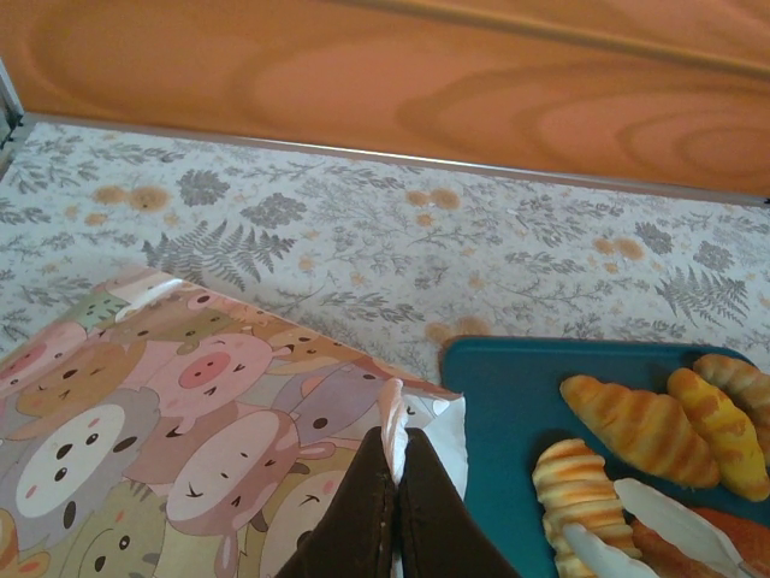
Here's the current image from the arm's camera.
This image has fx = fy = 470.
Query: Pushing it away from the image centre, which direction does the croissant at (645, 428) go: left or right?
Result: right
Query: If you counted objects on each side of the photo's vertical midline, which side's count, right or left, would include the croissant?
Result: right
